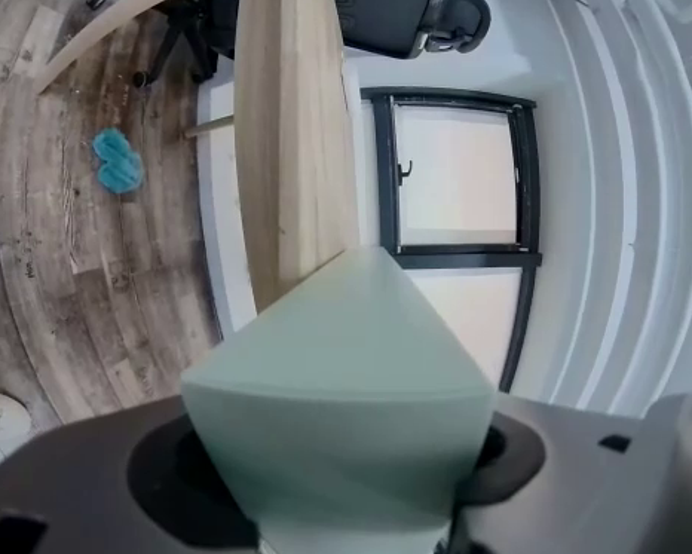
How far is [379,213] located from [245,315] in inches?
33.96

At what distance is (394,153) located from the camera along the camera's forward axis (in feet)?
3.27

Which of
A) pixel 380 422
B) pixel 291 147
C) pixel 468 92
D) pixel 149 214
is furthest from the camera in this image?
pixel 468 92

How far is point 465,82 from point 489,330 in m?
1.34

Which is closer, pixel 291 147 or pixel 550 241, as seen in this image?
pixel 291 147

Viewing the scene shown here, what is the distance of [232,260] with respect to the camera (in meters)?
1.04

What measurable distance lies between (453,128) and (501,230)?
23.34 inches

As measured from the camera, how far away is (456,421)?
0.06m

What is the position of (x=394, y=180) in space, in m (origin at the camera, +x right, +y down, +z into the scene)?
(0.234, -0.468, 1.025)

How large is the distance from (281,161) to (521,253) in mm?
1318

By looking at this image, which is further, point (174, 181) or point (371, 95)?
point (371, 95)

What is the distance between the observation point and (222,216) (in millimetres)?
988

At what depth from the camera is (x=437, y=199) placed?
106.1 centimetres

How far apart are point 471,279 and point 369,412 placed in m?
1.28

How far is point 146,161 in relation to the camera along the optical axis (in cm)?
58.4

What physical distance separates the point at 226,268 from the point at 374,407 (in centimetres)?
116.4

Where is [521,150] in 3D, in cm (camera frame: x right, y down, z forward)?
(92.3, -65.9, 90.9)

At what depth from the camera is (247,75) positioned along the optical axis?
0.535ft

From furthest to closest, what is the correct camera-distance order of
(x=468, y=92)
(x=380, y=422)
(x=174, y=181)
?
(x=468, y=92)
(x=174, y=181)
(x=380, y=422)

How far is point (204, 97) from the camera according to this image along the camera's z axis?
795 mm

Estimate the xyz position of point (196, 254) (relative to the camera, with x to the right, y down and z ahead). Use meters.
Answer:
(-0.678, -0.101, 0.906)

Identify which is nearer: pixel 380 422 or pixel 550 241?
pixel 380 422

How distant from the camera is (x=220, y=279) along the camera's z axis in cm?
102.3
